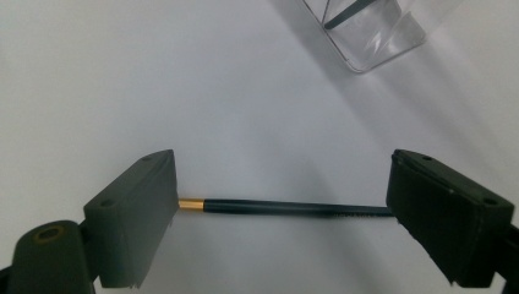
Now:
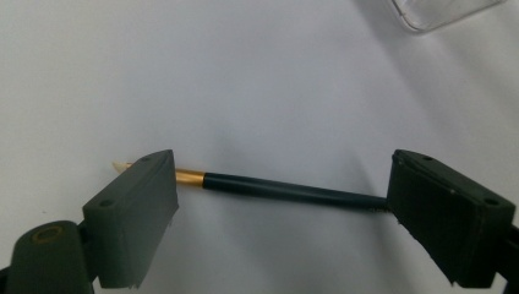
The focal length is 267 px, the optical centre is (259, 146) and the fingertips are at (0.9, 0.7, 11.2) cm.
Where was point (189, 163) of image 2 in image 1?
[188, 192]
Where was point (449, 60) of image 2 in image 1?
[386, 92]
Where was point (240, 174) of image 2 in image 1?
[234, 198]
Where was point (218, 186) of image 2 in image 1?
[218, 209]
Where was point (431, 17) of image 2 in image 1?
[368, 60]
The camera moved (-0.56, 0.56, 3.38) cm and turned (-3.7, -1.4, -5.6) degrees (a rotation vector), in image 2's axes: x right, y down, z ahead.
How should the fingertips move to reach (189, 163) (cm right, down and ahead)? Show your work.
Same point in image 1: (188, 192)
Lens distortion: small
Without the rotation = (188, 192) rotated by (3.7, 1.4, 5.6) degrees = (192, 168)
Disparity in y = 168 - 163 = 5 px, too small to triangulate
Depth ≈ 12.6 cm
Right of the camera = (x - centre x) · depth / focal length = (189 - 259) · 12.6 / 267 = -3.3 cm
Down from the camera = (y - centre y) · depth / focal length = (163 - 146) · 12.6 / 267 = 0.8 cm
From the fingertips = (right, down, depth) - fingertips = (-3.3, 0.8, 12.6) - (0.9, 0.7, 11.2) = (-4.2, 0.1, 1.4) cm
Between the fingers? maybe
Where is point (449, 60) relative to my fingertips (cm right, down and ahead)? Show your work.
Same point in image 1: (386, 92)
Lens distortion: small
Without the rotation = (386, 92) rotated by (3.7, 1.4, 5.6) degrees = (402, 86)
Disparity in x = 402 - 449 = -47 px
Pixels from centre = 402 - 259 = 143 px
Depth = (focal length · move right - pixels from centre · move ahead) / disparity = (267 · (-0.56) - 143 · 3.38) / (-47) = (-149.52 - 483.34) / (-47) = -632.86 / (-47) = 13.5 cm
Right of the camera ≈ 9.8 cm
Down from the camera ≈ -4.4 cm
From the fingertips = (right, down, depth) - fingertips = (9.8, -4.4, 13.5) - (0.9, 0.7, 11.2) = (8.9, -5.1, 2.3) cm
Between the fingers? no
